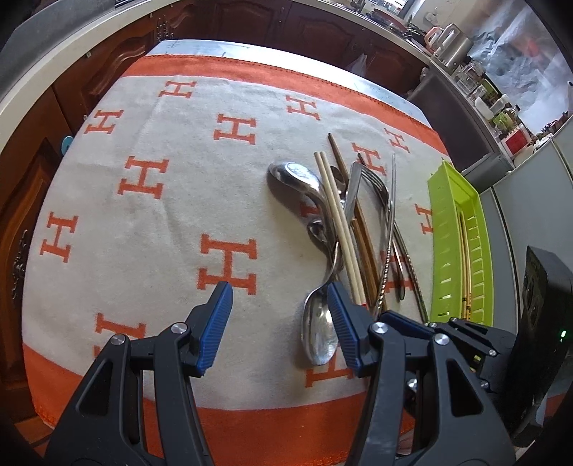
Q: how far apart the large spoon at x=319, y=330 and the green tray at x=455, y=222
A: The straight-line distance between the large spoon at x=319, y=330 and the green tray at x=455, y=222 is 22 cm.
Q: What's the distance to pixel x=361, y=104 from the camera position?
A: The image puts pixel x=361, y=104 at a depth of 33 cm.
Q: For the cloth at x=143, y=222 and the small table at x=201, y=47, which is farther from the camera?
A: Ranking the cloth at x=143, y=222 and the small table at x=201, y=47 by depth, the farther comes out as the small table.
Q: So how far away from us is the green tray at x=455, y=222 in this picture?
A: From the lens, the green tray at x=455, y=222 is about 21 cm away.
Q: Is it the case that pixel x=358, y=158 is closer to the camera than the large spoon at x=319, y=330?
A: Nope
